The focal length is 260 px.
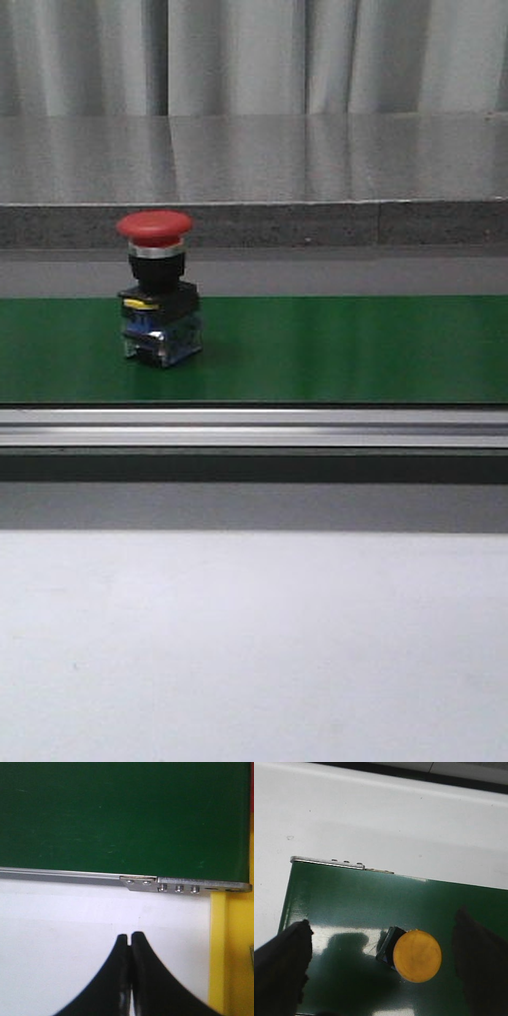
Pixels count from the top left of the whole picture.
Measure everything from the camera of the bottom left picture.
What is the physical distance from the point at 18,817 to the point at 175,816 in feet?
0.498

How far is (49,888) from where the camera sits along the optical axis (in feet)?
1.035

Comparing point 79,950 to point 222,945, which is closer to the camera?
point 222,945

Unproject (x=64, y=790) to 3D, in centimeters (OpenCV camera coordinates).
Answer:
(-6.1, -9.6, 25.4)

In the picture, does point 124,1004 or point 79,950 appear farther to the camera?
point 79,950

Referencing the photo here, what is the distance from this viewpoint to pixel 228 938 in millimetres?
275

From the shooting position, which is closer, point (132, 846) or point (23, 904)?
point (132, 846)

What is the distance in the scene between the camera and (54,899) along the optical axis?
312 mm

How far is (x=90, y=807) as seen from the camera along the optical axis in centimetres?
24.7

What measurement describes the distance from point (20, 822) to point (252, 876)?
0.246 meters

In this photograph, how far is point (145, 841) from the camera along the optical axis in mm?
235

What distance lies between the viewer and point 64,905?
30.9 centimetres

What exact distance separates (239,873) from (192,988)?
0.431 ft

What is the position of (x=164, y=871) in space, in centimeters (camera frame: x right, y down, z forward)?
(3.3, -1.5, 22.9)

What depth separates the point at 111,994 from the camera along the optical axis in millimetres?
70

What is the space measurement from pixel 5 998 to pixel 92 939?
11.9cm

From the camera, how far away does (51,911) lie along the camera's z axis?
31.0 cm
